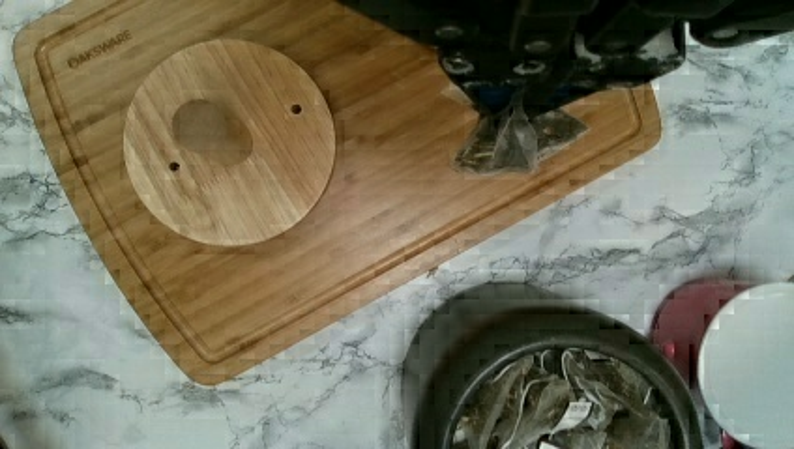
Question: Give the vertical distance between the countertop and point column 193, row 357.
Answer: 0.019 metres

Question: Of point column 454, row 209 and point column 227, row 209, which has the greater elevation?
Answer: Point column 227, row 209

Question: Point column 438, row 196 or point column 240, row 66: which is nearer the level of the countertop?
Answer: Point column 438, row 196

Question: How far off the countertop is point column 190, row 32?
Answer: 0.017 metres

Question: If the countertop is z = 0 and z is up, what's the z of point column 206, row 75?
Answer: 0.043 metres

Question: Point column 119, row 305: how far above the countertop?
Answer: 0.000 metres

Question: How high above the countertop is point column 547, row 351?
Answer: 0.141 metres

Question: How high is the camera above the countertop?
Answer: 0.442 metres

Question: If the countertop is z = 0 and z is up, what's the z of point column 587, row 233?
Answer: 0.000 metres

